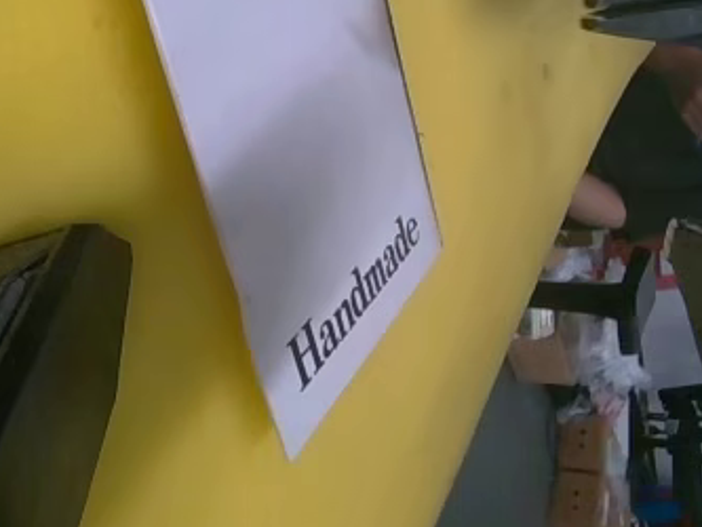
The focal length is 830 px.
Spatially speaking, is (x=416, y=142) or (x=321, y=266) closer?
(x=321, y=266)

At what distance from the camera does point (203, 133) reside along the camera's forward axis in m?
0.105

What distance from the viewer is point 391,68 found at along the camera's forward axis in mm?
155

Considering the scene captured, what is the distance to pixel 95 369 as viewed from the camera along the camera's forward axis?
0.084m

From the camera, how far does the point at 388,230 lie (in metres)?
0.152

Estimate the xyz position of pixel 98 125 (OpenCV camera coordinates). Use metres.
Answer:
(-0.031, -0.017, 0.101)

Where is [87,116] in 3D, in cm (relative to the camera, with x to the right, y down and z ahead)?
(-3.2, -1.8, 10.0)

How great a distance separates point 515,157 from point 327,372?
0.135m

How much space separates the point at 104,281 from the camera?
0.086m

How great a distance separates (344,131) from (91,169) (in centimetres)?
5.1

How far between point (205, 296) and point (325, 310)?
0.83 inches

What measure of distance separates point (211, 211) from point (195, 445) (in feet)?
0.110

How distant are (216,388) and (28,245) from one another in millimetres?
47

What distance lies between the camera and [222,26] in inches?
4.29

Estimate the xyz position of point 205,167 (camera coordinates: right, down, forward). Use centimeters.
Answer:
(-1.9, -1.2, 10.5)

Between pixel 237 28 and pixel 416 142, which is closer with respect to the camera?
pixel 237 28

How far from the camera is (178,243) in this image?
11.4 centimetres

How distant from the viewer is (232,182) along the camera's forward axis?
0.364 feet

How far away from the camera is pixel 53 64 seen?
0.095 metres

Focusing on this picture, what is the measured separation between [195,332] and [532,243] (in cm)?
16.4
